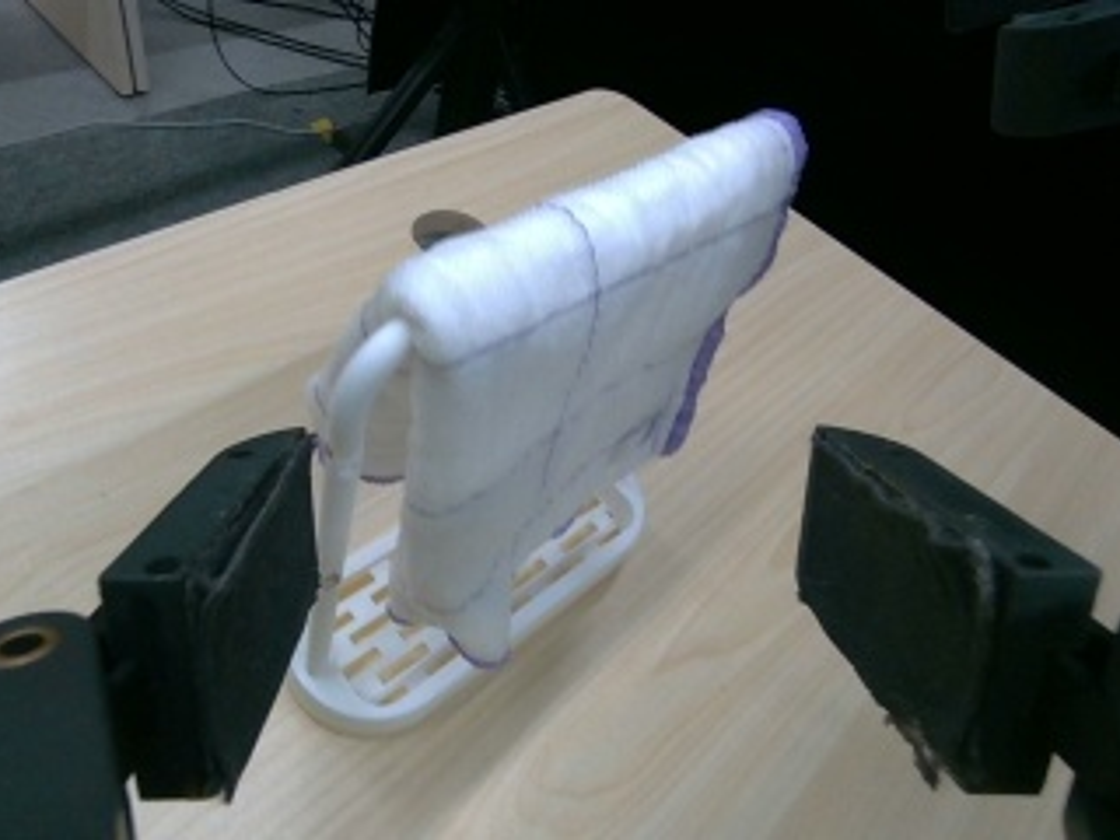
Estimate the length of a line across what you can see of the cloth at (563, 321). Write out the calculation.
True size ≈ 12.7 cm
Opposite edges: (399, 525), (721, 128)
Apparent size = √((721 - 399)² + (525 - 128)²) = 511 px
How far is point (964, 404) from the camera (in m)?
0.460
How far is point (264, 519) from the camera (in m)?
0.080
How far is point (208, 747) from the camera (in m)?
0.068
